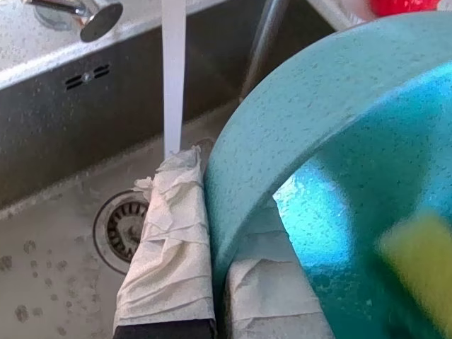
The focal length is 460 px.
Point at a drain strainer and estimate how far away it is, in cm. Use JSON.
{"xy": [122, 212], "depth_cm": 60.0}
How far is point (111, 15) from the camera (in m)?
0.385
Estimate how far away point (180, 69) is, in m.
0.249
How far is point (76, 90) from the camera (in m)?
0.478
